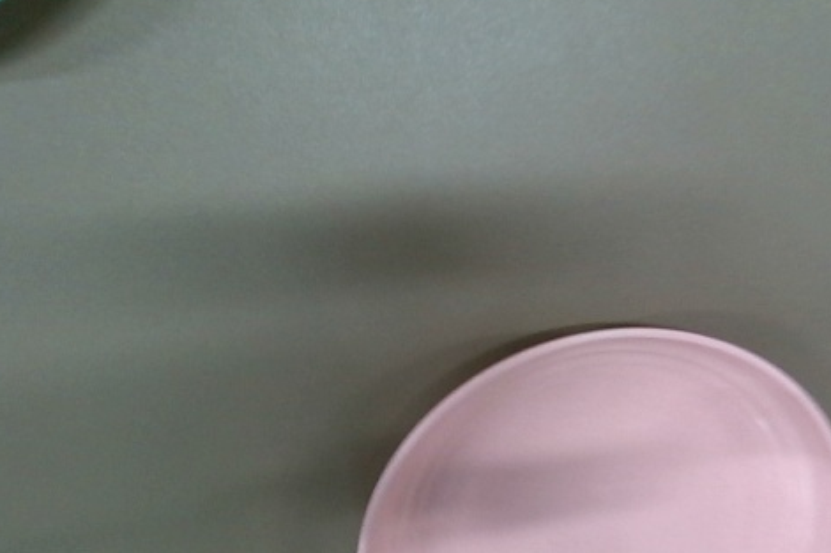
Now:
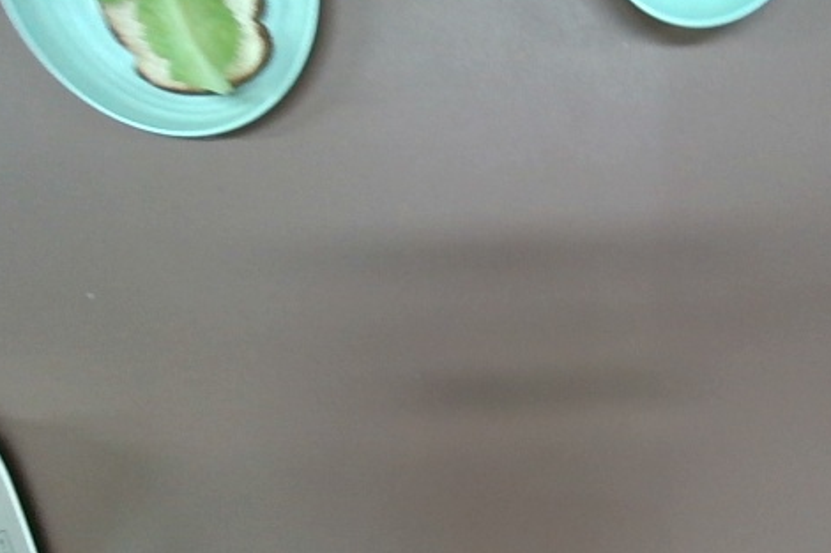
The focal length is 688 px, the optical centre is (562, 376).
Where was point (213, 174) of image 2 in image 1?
out of view
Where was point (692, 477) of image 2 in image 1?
out of view
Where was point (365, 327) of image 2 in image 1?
[329, 472]
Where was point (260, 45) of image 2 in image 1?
out of view
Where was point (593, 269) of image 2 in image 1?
[781, 307]
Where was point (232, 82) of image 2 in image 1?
out of view
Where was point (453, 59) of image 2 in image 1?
out of view
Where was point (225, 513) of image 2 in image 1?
out of view
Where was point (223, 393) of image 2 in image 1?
out of view
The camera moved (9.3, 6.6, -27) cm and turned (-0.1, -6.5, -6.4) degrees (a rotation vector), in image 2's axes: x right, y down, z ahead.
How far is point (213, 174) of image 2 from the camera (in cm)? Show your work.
In image 1: out of view, so can't triangulate
Depth ≈ 49.3 cm
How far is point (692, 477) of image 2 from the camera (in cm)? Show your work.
In image 1: out of view, so can't triangulate
Depth ≈ 59.0 cm
